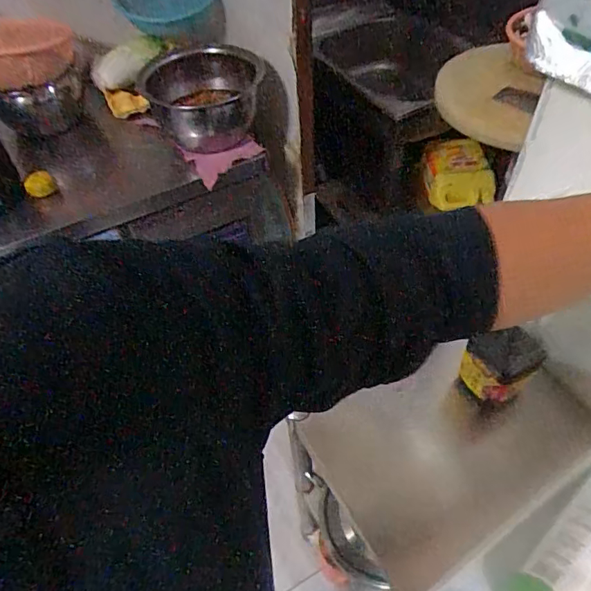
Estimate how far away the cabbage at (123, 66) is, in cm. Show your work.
Opposite edges: (95, 85), (163, 42)
True span ~ 16.9 cm
Apparent span = sqrt((163 - 95)**2 + (85 - 42)**2) = 80 px
Focal length ~ 490 px
Depth = focal length * true span / apparent span = 490 * 16.9 / 80 = 103.5 cm
